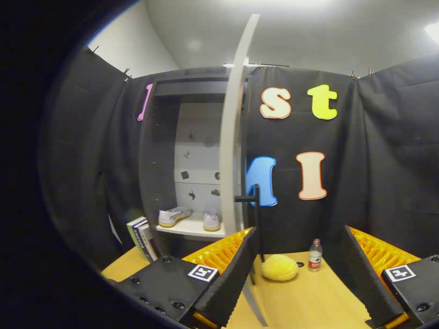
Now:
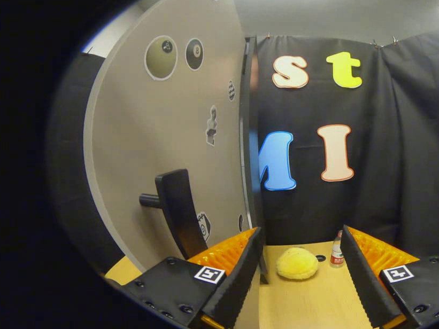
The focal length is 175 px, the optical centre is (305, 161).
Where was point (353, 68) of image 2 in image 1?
[330, 100]
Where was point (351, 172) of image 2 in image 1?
[324, 192]
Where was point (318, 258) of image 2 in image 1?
[297, 264]
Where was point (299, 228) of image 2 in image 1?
[280, 240]
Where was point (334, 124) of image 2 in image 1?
[310, 151]
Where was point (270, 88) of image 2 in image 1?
[257, 118]
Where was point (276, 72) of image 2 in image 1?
[263, 103]
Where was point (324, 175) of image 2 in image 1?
[301, 195]
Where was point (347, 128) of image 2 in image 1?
[322, 155]
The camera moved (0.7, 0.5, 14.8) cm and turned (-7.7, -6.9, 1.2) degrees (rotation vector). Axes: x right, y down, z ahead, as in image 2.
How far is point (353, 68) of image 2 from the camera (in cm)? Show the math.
Match in image 1: (330, 100)
Lens distortion: too large to triangulate
Estimated depth: about 81.7 cm
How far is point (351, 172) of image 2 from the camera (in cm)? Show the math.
Match in image 1: (324, 192)
Lens distortion: too large to triangulate
Estimated depth: about 85.4 cm
